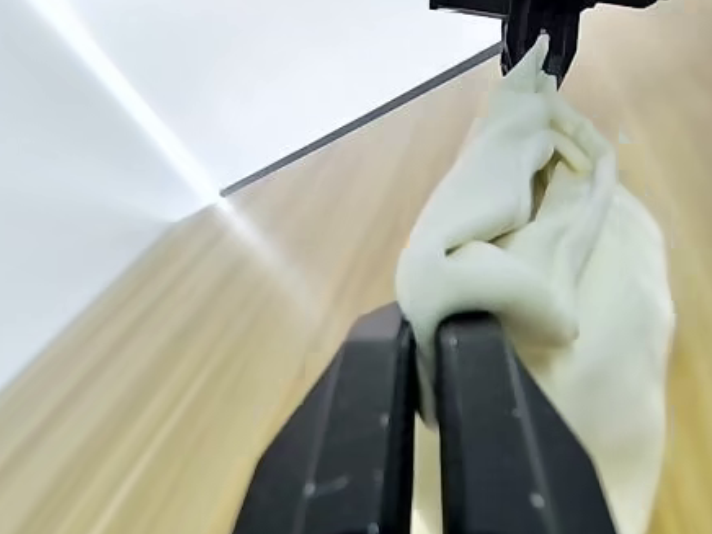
82 in: is the point at (258, 105) farther than that from the camera?
Answer:
No.
How far from the camera would you say the point at (440, 147) is? Answer in a sentence.
Answer:
The scene depth at the point at (440, 147) is 22.2 in.
I need to know: is the point at (345, 356) nearer the camera than the point at (46, 492) is?
Answer:
Yes.
